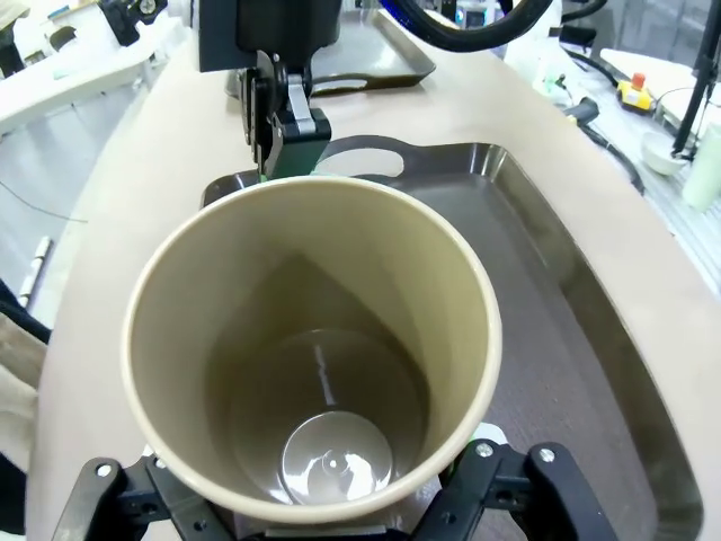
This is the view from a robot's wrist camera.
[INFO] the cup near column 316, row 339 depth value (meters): 0.169
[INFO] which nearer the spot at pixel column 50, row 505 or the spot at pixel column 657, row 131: spot at pixel column 50, row 505
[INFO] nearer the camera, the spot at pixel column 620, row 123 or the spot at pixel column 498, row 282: spot at pixel column 498, row 282
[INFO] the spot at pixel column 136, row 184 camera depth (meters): 0.404
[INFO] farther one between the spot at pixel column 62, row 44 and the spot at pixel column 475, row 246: spot at pixel column 62, row 44
